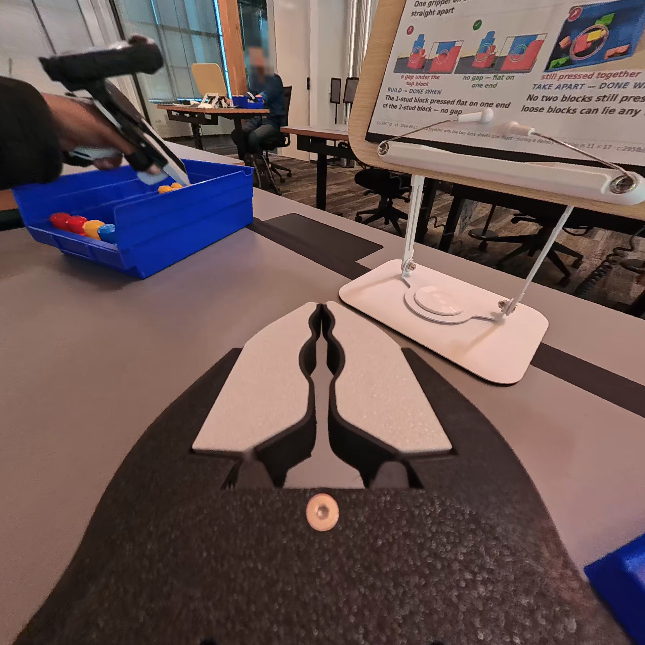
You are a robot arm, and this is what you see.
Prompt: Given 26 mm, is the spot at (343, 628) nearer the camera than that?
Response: no

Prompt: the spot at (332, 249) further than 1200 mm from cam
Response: no

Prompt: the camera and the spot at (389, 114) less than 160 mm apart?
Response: no

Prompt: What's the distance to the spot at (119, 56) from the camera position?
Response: 324 mm

